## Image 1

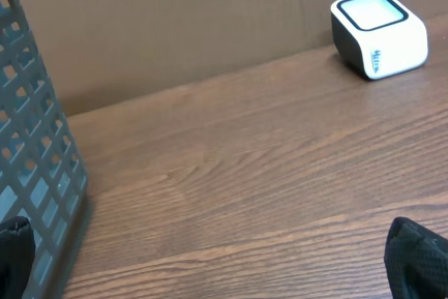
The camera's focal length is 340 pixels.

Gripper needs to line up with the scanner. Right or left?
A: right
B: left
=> A
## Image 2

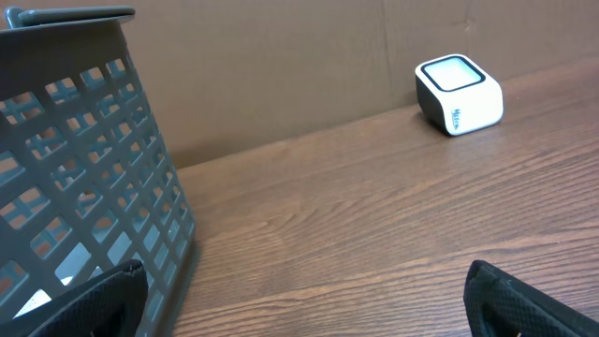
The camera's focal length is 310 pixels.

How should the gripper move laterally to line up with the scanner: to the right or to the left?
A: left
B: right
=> B
